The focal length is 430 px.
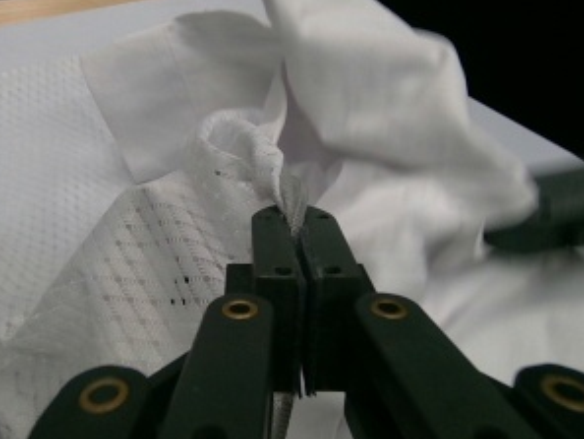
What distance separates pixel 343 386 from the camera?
0.259 feet

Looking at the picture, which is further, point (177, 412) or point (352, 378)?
point (352, 378)

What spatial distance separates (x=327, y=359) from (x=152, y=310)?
95 millimetres

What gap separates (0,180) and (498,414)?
0.853ft

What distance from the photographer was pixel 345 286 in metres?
0.08

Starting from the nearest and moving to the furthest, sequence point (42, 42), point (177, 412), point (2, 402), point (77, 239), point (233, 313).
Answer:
point (177, 412) → point (233, 313) → point (2, 402) → point (77, 239) → point (42, 42)

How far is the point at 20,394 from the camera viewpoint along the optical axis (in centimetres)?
15.4

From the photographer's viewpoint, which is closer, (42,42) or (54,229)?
(54,229)

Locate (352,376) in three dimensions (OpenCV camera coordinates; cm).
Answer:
(1.0, 2.7, 7.5)

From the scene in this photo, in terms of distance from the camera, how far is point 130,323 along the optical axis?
0.15 meters

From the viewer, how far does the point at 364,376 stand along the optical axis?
70mm

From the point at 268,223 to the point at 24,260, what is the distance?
16.2cm

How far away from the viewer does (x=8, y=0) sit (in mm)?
368

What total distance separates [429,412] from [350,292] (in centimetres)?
2.9

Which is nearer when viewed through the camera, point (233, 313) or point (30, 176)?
point (233, 313)

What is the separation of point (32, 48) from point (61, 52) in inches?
0.87

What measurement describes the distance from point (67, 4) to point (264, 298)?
427 millimetres

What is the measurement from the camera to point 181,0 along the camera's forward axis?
419mm

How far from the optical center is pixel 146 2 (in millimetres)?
400

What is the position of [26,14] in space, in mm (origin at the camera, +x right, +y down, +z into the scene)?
(-236, -183, 354)

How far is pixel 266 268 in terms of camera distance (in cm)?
8.0

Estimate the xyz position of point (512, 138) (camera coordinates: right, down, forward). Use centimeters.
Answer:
(19.4, -7.2, 40.0)

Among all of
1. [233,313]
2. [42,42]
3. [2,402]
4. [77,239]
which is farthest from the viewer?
[42,42]
